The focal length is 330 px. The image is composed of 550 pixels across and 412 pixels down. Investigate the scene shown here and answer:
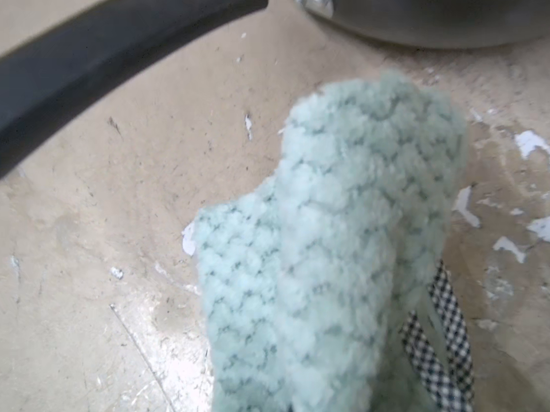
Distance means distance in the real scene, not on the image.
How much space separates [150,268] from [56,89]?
108 millimetres

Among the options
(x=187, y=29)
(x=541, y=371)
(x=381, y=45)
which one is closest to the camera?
(x=187, y=29)

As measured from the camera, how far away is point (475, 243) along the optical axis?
0.534 ft

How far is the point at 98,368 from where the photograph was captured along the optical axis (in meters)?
0.182

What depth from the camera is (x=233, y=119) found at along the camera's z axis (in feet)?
0.706

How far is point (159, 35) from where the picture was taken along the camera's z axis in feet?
0.381

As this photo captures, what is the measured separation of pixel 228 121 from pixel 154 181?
5.6 cm

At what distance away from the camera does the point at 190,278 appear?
0.188m

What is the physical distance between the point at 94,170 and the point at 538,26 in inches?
9.83

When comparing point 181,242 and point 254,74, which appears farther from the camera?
point 254,74

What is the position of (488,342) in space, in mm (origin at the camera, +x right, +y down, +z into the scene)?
(103, 62, 148)

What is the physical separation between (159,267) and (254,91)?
4.53 inches

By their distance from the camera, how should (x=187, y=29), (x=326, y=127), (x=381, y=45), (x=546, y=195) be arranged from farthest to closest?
(x=381, y=45) → (x=546, y=195) → (x=187, y=29) → (x=326, y=127)

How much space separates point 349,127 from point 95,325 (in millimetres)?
178

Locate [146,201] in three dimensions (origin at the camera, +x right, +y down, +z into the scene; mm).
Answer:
(-73, -3, 208)

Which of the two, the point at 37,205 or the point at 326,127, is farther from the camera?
the point at 37,205

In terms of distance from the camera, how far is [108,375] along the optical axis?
0.181 m

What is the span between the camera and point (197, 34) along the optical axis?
12.4 cm

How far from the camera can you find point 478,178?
173 mm

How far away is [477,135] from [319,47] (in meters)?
0.116

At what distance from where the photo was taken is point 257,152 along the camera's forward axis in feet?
0.671

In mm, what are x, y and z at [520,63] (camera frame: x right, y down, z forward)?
(158, -86, 190)
